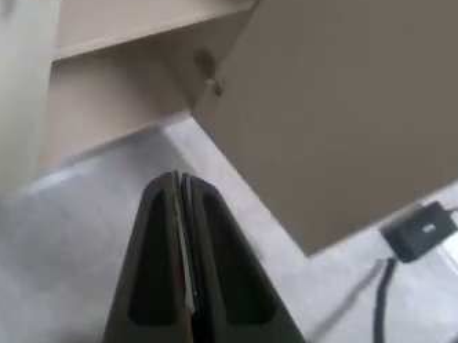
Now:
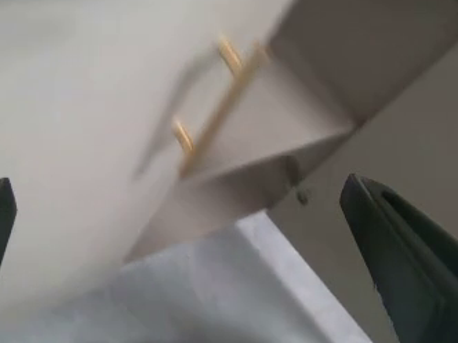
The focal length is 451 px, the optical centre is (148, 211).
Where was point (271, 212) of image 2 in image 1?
[195, 113]
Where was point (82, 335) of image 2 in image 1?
[12, 236]
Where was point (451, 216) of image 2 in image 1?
[342, 78]
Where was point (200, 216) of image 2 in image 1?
[121, 115]
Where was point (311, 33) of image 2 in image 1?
out of view
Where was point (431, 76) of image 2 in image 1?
out of view
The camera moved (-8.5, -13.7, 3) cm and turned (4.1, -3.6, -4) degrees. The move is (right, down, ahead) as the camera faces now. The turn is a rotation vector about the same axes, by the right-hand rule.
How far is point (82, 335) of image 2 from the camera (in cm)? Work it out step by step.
Match in image 1: (12, 236)
Lens distortion: small
With the camera's turn undone = (12, 236) rotated by (-4.1, 3.6, 4) degrees = (39, 259)
Shift in y = 259 - 335 = -76 px
Pixels from centre = 259 - 211 = 48 px
Depth = (focal length · move down - pixels from centre · move ahead) / shift = (451 · (-13.7) - 48 · 3) / (-76) = (-6178.7 - 144) / (-76) = -6322.7 / (-76) = 83.2 cm
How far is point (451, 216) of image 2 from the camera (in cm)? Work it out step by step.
Match in image 1: (342, 78)
Lens distortion: too large to triangulate
Estimated depth ≈ 62.7 cm
